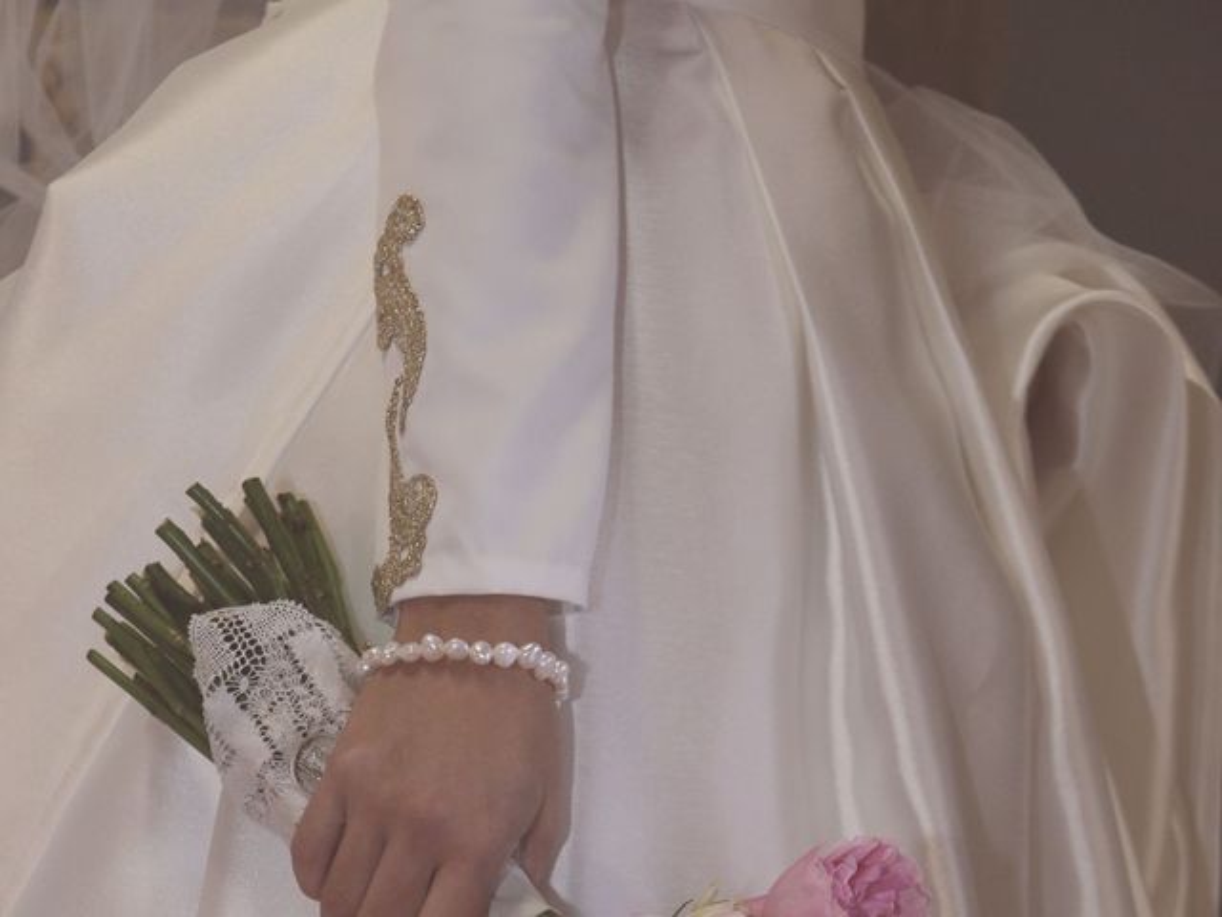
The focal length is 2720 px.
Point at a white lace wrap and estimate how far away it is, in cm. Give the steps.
Location: (270, 700)
Edges: (270, 602), (277, 833)
Size in the image = √((277 - 270)² + (833 - 602)²) = 231 px
Real size ≈ 7.1 cm
Distance from the camera = focal length × real size / size in the image = 2720 × 7.1 / 231 = 83.6 cm
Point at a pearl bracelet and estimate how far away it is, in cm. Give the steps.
Location: (472, 654)
Edges: (365, 650), (568, 667)
Size in the image = √((568 - 365)² + (667 - 650)²) = 204 px
Real size ≈ 6.3 cm
Distance from the camera = focal length × real size / size in the image = 2720 × 6.3 / 204 = 84.0 cm
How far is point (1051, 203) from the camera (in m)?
1.13
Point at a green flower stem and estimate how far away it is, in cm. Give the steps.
Location: (329, 574)
Edges: (304, 501), (356, 650)
Size in the image = √((356 - 304)² + (650 - 501)²) = 158 px
Real size ≈ 5.2 cm
Distance from the camera = focal length × real size / size in the image = 2720 × 5.2 / 158 = 89.5 cm
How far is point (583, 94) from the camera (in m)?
0.91
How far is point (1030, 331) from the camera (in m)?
1.03
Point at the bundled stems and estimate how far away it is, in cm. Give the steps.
Location: (216, 589)
Edges: (111, 681), (314, 514)
Size in the image = √((314 - 111)² + (681 - 514)²) = 263 px
Real size ≈ 8.4 cm
Distance from the camera = focal length × real size / size in the image = 2720 × 8.4 / 263 = 86.9 cm
